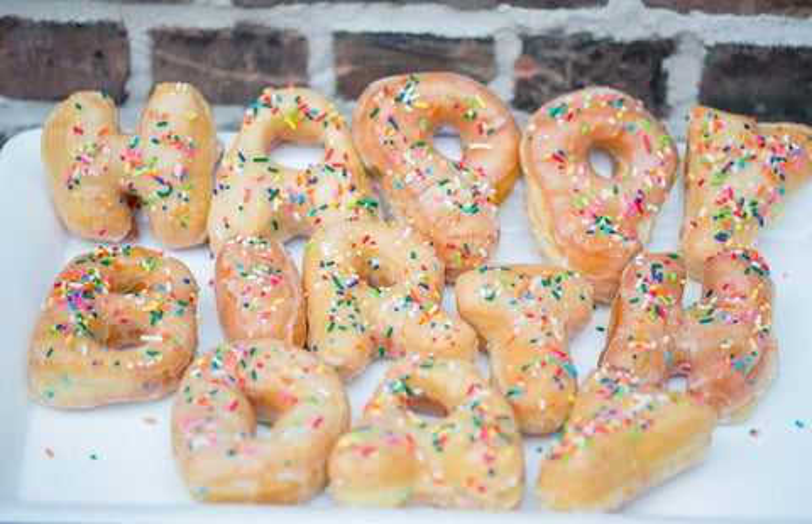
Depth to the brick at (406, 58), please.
97.9 cm

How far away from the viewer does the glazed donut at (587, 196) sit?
86.7 cm

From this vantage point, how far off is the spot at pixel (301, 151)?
91.3 cm

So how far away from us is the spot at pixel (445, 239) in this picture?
85.7 cm

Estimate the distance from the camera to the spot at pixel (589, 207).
86.3 cm

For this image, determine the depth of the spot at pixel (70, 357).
78.5 cm

